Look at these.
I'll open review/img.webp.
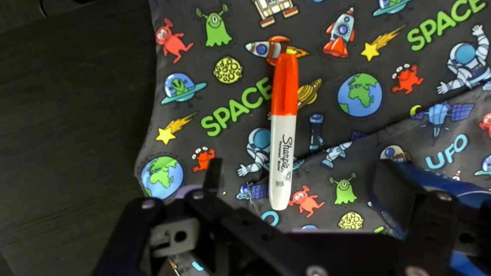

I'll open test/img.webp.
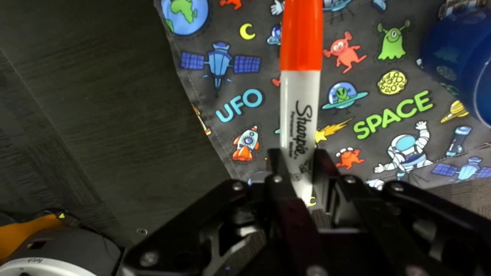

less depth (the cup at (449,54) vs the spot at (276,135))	The cup at (449,54)
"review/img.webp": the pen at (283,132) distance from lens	24.0 cm
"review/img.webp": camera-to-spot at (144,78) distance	23.8 cm
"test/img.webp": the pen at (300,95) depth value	15.3 cm
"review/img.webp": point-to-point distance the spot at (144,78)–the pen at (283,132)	12.6 cm
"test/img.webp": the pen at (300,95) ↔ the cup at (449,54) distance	12.6 cm
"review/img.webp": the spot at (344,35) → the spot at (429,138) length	12.2 cm
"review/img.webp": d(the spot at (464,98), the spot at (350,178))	12.3 cm
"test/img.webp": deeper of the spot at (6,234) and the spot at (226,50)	The spot at (6,234)
